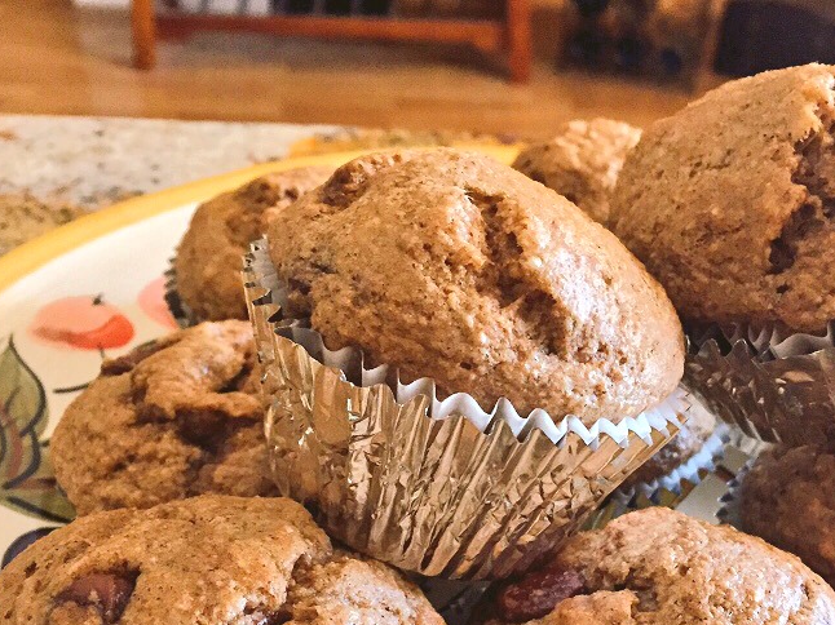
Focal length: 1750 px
How far away from the viewer does the chocolate chip at <539, 593> sit, in mm? Answer in JSON.
=> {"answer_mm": 266}
Longest visible extent of the chocolate chip at <539, 593>, in mm? Answer in JSON.
=> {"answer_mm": 14}
